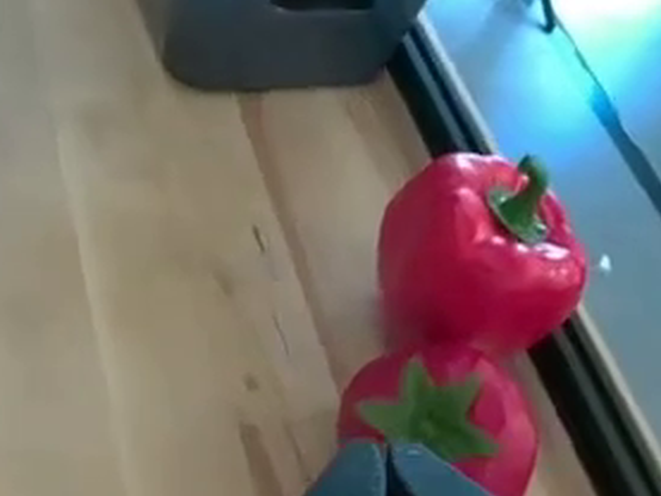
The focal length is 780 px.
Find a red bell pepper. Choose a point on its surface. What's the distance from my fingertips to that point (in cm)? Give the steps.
Where the fingertips would meet: at (399, 473), depth ≈ 10.9 cm
Red bell pepper: at (480, 253), depth ≈ 27.0 cm
Forward = object depth - fingertip depth = 27.0 - 10.9 = 16.1 cm
Right of the fingertips ≈ 4.4 cm
Down from the fingertips ≈ -4.9 cm
Total distance = √(forward² + right² + down²) = √(16.1² + 4.4² + (-4.9)²) = 17.4 cm
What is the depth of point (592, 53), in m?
2.21
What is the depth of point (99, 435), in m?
0.27
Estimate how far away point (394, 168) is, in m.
0.39
